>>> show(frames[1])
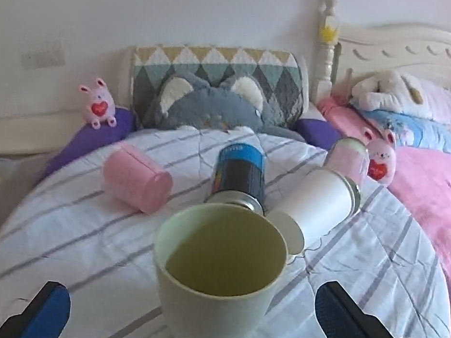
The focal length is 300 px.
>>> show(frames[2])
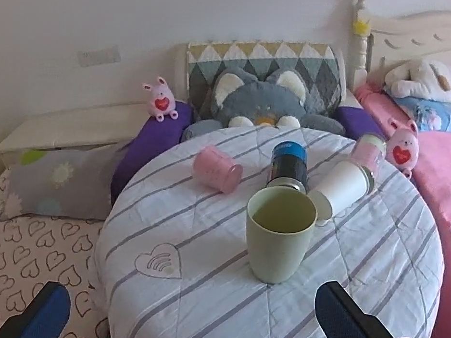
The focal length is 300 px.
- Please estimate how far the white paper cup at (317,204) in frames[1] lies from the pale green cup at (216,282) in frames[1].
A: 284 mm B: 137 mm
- B
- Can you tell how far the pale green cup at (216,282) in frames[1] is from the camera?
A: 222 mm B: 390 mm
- A
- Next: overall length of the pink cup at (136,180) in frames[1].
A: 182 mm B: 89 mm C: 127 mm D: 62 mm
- B
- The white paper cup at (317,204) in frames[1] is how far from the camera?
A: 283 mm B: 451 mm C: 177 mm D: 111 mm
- A
